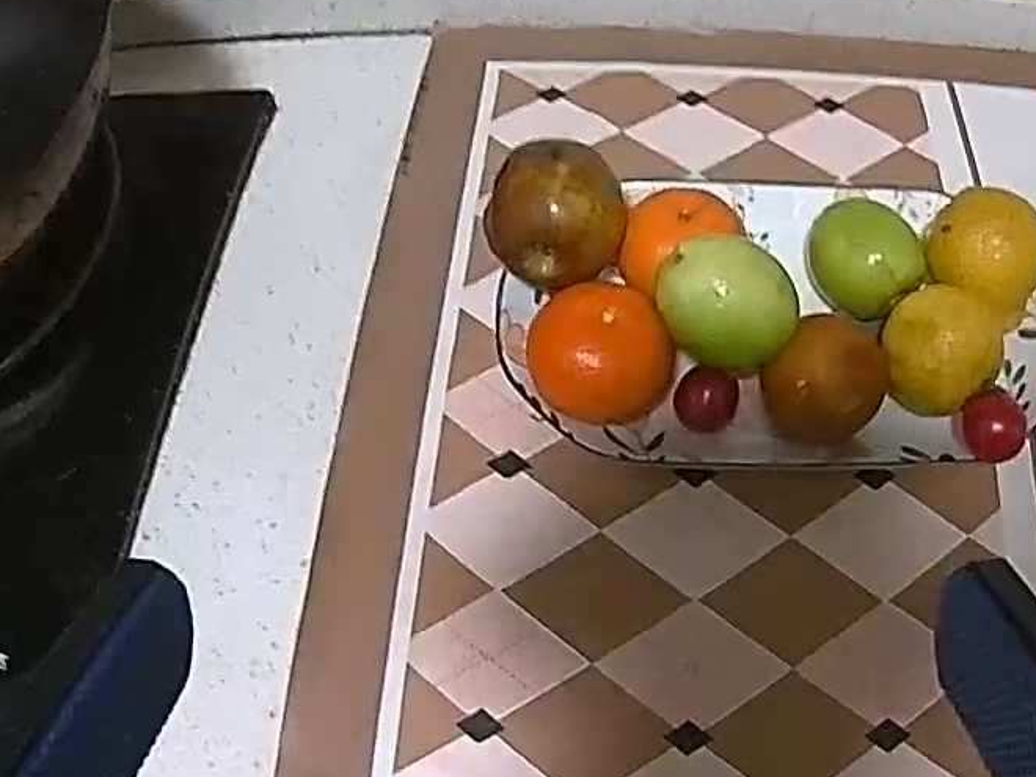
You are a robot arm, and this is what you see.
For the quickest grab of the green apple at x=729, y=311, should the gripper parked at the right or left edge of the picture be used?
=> Right
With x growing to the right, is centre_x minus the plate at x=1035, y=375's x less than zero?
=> Yes
